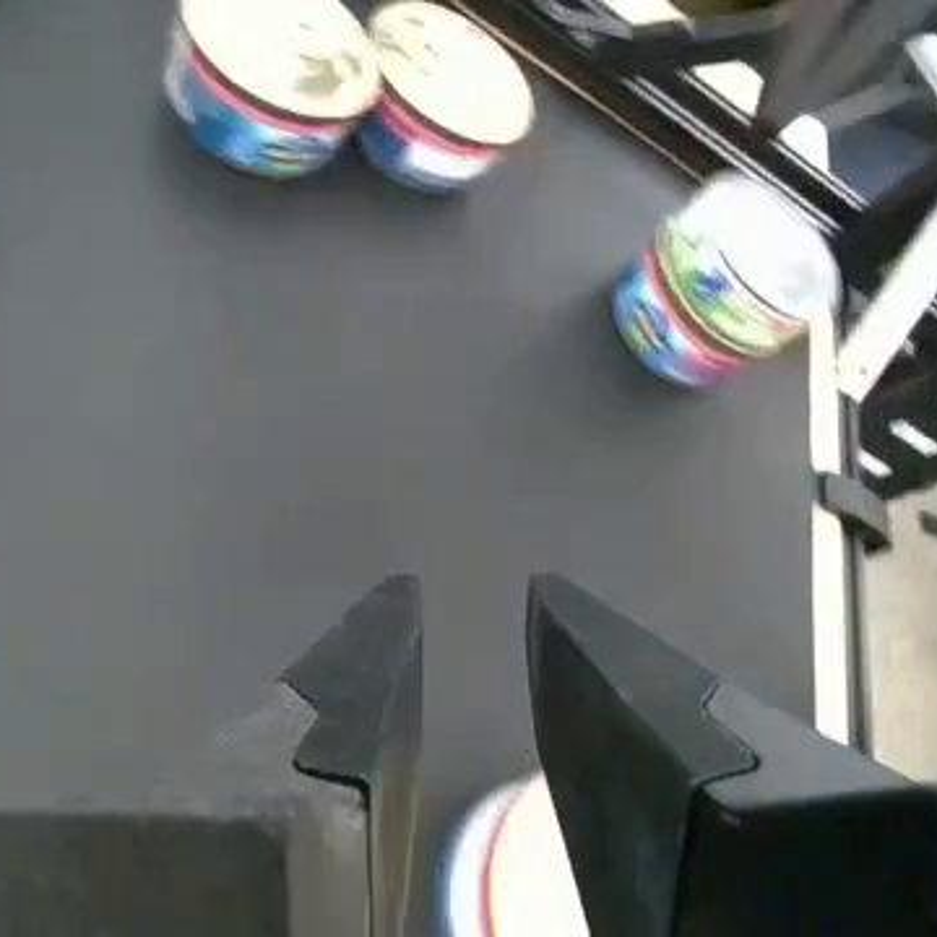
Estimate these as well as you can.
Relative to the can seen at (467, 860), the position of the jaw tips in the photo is higher.
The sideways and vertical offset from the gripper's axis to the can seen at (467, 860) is 1.4 cm to the right and 14.7 cm down.
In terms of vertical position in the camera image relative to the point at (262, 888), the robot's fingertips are further up.
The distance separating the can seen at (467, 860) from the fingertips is 18.4 cm.
